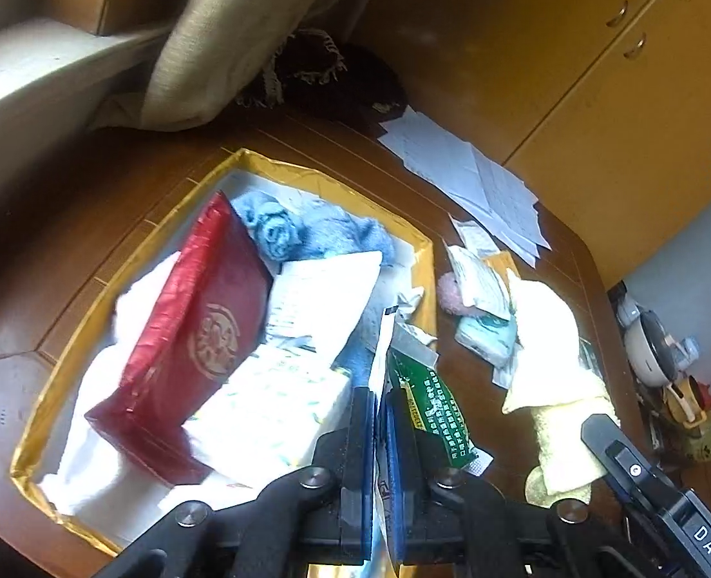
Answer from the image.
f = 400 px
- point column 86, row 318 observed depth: 16.1 centimetres.
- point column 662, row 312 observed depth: 147.8 centimetres.
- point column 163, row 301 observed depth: 17.7 centimetres.
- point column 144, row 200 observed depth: 27.2 centimetres.
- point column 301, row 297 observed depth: 23.8 centimetres.
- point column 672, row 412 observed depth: 111.4 centimetres.
